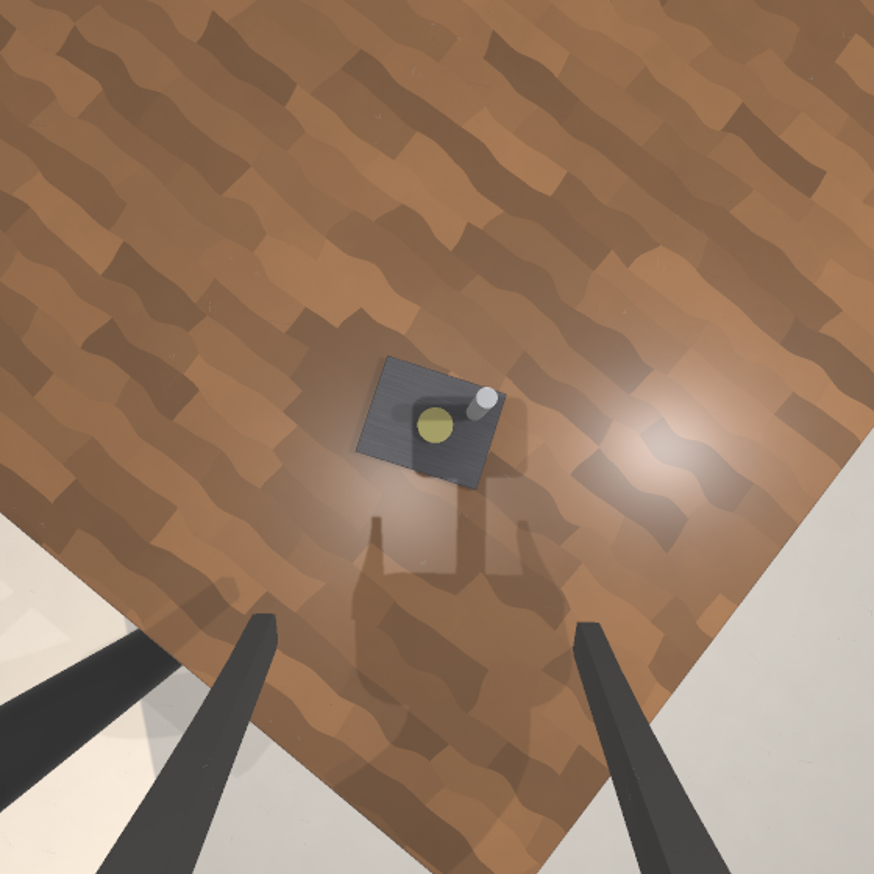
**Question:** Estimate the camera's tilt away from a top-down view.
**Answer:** 3°

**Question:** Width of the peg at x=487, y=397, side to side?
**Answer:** 0.4 inches

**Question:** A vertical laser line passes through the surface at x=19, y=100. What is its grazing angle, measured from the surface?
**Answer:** 90°

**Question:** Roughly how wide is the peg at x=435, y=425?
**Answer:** 0.8 inches

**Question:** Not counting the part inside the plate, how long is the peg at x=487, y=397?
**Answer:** 2.7 inches

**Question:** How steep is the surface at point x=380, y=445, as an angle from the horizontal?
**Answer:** 0°

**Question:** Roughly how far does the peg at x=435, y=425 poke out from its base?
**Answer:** 0.3 inches

